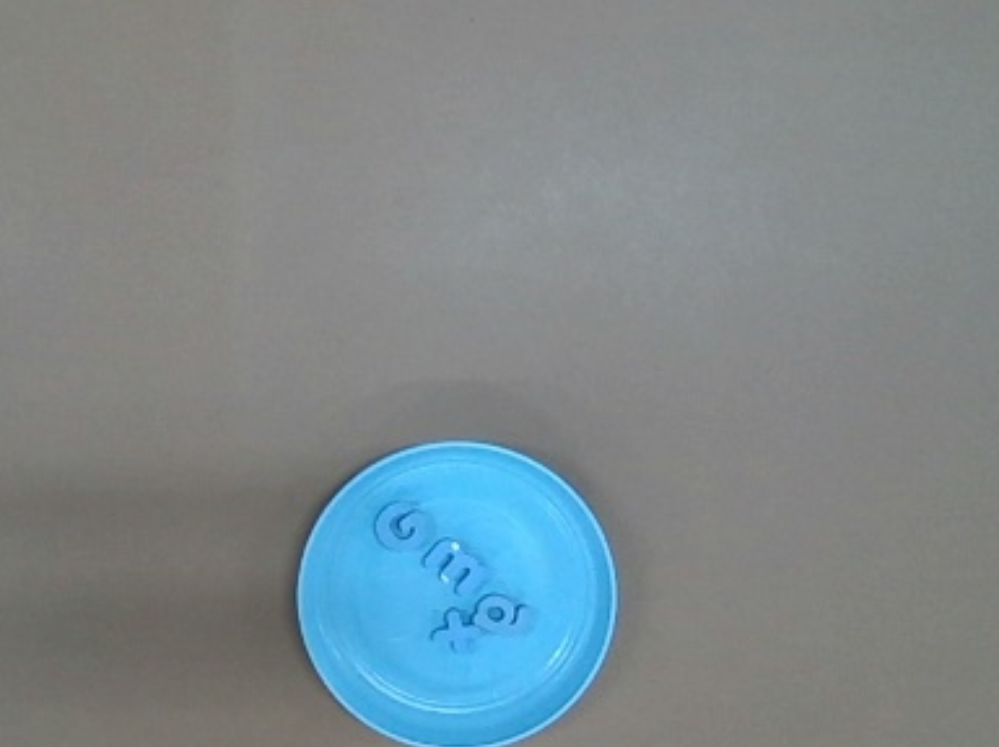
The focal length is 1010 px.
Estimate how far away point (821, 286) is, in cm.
62.0
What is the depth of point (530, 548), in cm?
63.6
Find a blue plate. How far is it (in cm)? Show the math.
Position in the image: (460, 582)
Edges: (299, 597), (616, 597)
Size in pixels = 616 - 299 = 317 px
Actual size ≈ 19.7 cm
Depth = focal length · actual size / size in pixels = 1010 · 19.7 / 317 = 62.8 cm
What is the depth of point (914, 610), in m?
0.637
